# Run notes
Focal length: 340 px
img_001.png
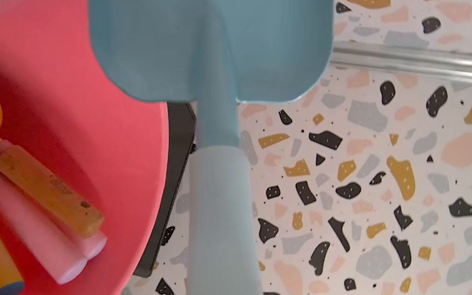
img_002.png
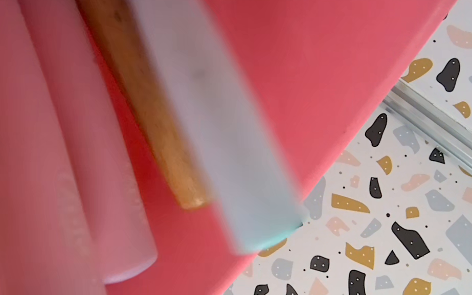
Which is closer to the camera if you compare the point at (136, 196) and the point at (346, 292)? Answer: The point at (136, 196), by the look of it.
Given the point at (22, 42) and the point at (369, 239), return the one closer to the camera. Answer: The point at (22, 42), by the look of it.
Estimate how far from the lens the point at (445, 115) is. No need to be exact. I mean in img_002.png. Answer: About 51 centimeters.
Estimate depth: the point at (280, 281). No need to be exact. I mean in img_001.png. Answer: The depth is 61 centimeters.
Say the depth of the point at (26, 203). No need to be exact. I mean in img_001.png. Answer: Looks like 25 centimeters.
